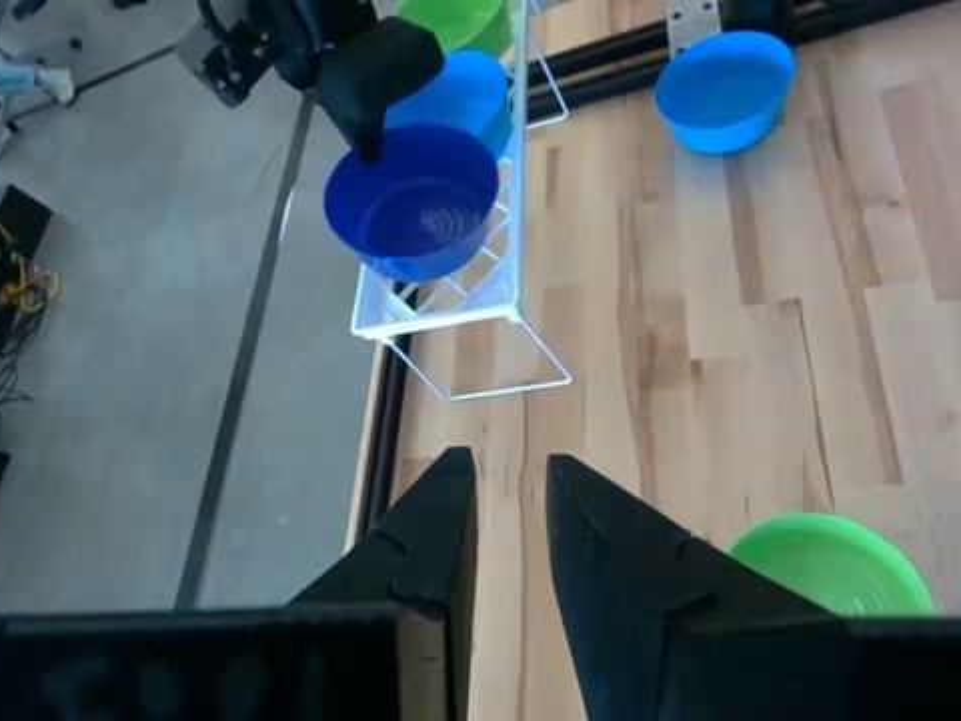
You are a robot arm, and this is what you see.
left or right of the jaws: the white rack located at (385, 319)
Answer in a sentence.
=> Measured against the claw, the white rack located at (385, 319) lies left.
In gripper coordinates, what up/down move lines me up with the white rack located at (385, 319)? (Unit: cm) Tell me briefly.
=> You'd move 7.9cm down.
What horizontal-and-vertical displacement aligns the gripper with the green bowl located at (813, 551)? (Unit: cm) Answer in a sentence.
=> To aim the arm at the green bowl located at (813, 551), jog it 22.4cm right and 20.4cm down.
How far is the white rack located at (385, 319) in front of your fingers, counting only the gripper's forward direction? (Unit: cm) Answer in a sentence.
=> The axial distance from the jaws to the white rack located at (385, 319) is 37.9cm.
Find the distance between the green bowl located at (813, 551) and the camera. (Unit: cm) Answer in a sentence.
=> The z-distance from the camera to the green bowl located at (813, 551) is 42.4cm.
